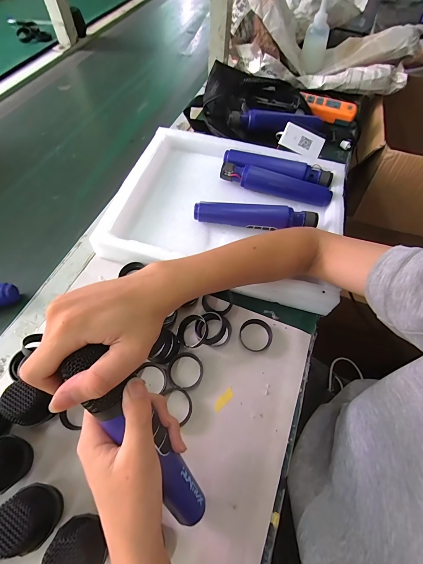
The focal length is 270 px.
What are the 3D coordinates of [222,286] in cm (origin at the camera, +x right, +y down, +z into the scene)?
(1.1, 0.5, 27.9)

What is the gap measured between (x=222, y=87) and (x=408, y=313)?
543mm

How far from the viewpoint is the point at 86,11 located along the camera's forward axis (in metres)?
1.83

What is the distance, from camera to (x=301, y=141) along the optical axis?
50.6 cm

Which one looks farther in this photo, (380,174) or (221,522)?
(380,174)

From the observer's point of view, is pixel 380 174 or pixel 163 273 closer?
pixel 163 273

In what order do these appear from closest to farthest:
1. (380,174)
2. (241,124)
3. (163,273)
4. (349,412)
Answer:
1. (163,273)
2. (349,412)
3. (241,124)
4. (380,174)

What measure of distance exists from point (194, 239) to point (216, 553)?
0.37 metres

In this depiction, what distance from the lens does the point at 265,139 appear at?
0.56 metres

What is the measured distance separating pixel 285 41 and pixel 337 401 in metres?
0.87

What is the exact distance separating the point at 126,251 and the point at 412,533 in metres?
0.44

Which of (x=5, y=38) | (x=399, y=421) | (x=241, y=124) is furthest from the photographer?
(x=5, y=38)

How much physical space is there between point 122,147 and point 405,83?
2.217 feet

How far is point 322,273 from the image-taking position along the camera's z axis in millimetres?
331

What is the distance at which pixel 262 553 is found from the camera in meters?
0.26

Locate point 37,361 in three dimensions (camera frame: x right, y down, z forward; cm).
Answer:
(-12.1, 5.5, 18.5)

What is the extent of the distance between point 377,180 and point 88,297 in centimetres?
66.8

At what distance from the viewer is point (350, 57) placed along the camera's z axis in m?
0.68

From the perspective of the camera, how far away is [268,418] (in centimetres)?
31.8

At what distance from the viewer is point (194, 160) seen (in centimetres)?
51.3

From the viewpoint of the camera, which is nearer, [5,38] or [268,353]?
[268,353]

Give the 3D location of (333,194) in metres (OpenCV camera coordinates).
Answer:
(0.207, -0.149, 0.450)

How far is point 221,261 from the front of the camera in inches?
11.05
